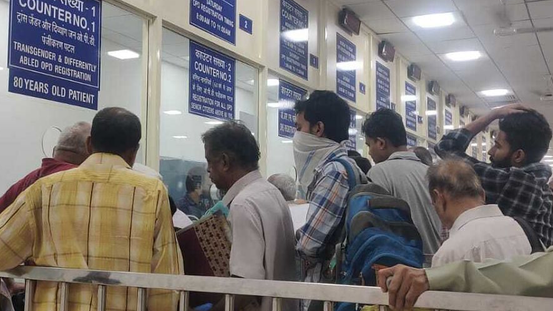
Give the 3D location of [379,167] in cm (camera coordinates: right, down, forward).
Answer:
(45, 5, 257)

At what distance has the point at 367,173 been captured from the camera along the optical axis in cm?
263

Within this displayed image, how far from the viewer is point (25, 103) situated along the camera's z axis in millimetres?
2673

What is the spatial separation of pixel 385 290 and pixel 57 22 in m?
2.07

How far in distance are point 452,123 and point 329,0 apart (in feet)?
19.8

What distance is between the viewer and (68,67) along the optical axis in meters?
2.69

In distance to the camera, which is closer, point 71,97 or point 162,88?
point 71,97

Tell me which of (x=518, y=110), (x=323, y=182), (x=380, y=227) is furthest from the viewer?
(x=518, y=110)

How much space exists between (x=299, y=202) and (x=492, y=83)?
7226 millimetres

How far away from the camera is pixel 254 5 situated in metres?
4.56

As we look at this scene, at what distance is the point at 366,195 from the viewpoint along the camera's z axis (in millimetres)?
1896

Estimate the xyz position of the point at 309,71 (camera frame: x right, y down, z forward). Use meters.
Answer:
(0.31, -0.79, 5.50)

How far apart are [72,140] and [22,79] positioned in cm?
33

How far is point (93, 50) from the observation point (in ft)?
9.36

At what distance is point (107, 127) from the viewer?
1.81 metres

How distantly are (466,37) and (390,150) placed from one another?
491 centimetres

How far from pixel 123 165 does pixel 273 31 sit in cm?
324

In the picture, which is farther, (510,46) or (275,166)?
(510,46)

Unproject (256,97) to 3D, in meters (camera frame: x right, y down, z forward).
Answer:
(-0.16, -0.46, 4.64)

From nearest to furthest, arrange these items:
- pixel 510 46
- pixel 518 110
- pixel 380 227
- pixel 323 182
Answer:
pixel 380 227
pixel 323 182
pixel 518 110
pixel 510 46

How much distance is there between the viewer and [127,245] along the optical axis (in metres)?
1.73

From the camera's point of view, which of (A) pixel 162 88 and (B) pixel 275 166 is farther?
(B) pixel 275 166

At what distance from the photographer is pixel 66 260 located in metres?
1.72
